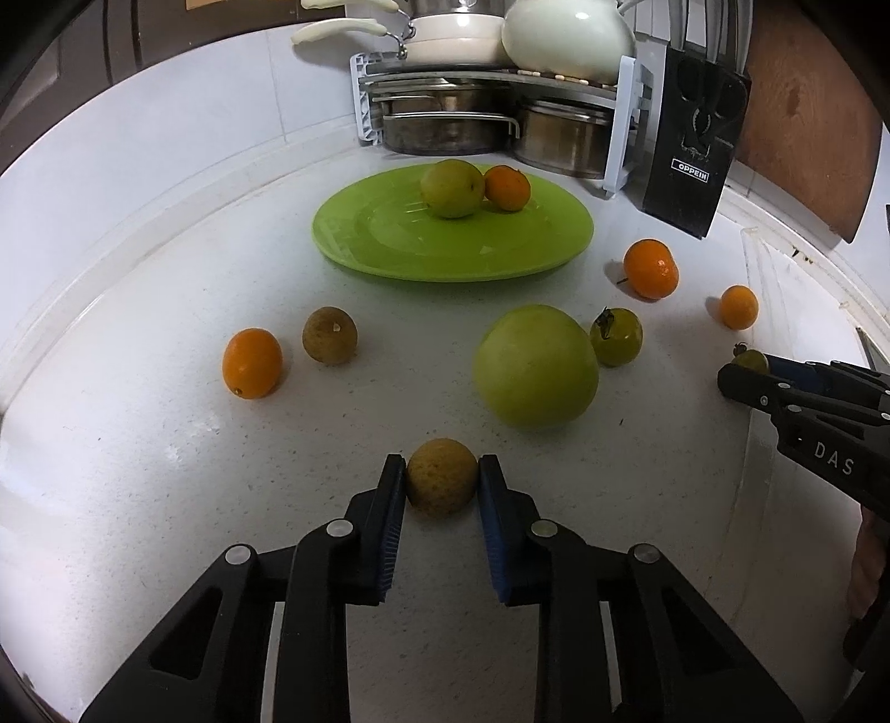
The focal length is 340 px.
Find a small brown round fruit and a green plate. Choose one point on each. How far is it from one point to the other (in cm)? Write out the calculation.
Small brown round fruit: pixel (440, 475), depth ≈ 10.7 cm
Green plate: pixel (390, 250), depth ≈ 21.9 cm
Difference in the image plane ≈ 12.2 cm
Depth difference = 21.9 - 10.7 = 11.2 cm
Straight-line distance = √(difference in the image plane² + depth difference²) = √(12.2² + 11.2²) = 16.6 cm
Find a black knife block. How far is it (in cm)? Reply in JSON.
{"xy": [695, 156], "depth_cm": 21.5}
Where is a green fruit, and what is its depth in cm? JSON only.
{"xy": [451, 188], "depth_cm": 22.5}
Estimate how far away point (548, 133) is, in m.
0.32
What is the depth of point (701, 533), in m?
0.10
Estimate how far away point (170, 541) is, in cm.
10.7
